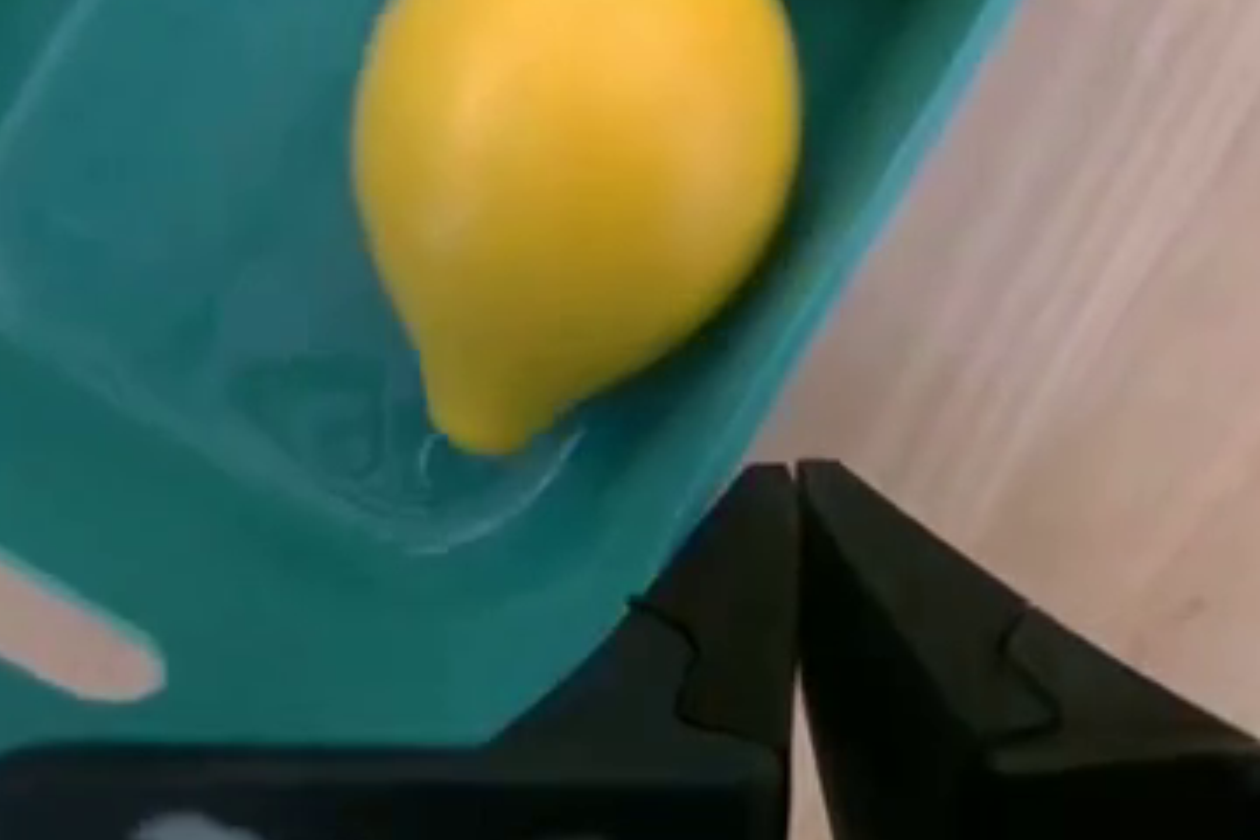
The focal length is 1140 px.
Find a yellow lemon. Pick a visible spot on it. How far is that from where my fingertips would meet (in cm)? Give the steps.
Where the fingertips would meet: pixel (786, 506), depth ~ 10.9 cm
Yellow lemon: pixel (575, 120), depth ~ 11.1 cm
Ahead = object depth - fingertip depth = 11.1 - 10.9 = 0.2 cm
Right of the fingertips ~ -2.0 cm
Down from the fingertips ~ -3.7 cm
Straight-line distance = sqrt(ahead**2 + right**2 + down**2) = sqrt(0.2**2 + (-2.0)**2 + (-3.7)**2) = 4.2 cm
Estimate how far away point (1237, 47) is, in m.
0.16
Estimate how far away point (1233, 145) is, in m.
0.16
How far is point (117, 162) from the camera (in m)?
0.15
